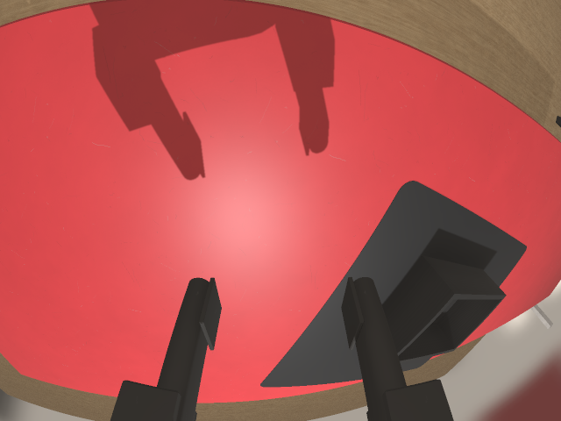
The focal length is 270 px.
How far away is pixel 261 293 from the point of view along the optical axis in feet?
0.761

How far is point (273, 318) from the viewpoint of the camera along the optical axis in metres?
0.255

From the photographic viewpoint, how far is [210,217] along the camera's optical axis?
0.599 ft

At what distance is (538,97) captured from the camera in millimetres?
1244

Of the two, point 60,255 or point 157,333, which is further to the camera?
point 157,333

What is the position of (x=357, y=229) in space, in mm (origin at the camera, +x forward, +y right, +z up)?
(216, 64, -16)

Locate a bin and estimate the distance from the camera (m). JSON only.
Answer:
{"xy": [431, 299], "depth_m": 0.228}

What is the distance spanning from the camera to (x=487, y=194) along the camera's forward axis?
235 millimetres

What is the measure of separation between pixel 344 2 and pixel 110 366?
130.6 centimetres

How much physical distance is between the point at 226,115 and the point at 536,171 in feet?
1.295

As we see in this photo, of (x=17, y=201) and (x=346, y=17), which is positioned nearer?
(x=17, y=201)

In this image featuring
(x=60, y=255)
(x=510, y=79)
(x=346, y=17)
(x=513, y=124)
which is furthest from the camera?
(x=510, y=79)

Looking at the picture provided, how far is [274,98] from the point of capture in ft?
0.493

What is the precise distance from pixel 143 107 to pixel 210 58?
0.049 metres

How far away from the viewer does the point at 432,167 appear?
20.0 centimetres

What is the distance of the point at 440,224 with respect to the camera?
0.780 feet

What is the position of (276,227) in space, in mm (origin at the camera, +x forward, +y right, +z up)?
(198, -3, -13)

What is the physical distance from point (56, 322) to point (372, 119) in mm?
369
